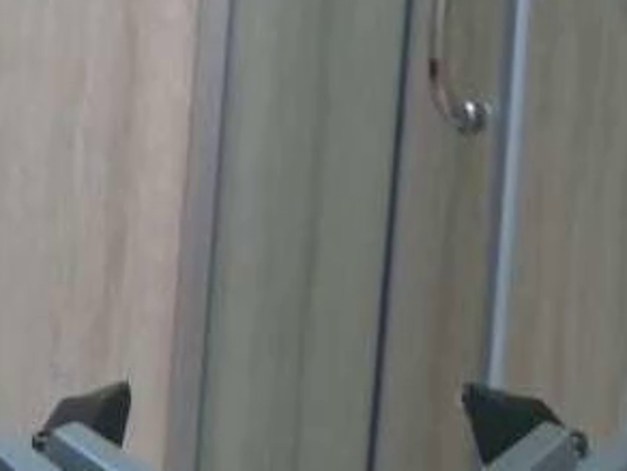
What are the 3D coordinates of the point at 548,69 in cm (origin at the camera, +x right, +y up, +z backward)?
(38.5, 20.7, -118.0)

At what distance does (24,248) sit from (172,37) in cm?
26.3

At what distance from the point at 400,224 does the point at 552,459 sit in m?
0.399

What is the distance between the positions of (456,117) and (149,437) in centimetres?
55.8

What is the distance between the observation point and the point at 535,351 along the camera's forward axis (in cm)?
123.3

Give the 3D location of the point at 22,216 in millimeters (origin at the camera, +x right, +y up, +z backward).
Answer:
(-343, 18, -804)

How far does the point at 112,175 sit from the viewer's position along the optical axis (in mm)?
849

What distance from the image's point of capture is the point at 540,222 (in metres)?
1.203

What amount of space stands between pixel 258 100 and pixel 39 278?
32.1cm

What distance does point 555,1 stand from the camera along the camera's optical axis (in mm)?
1170

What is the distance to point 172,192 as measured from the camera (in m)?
0.887

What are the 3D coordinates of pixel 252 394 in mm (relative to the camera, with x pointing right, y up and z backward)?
(-86, -160, -964)

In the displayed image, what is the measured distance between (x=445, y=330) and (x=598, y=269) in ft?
1.132

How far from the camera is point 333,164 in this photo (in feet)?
3.271

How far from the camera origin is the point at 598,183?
126.0 cm

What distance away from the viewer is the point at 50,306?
831 mm

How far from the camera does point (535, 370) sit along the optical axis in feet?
4.054
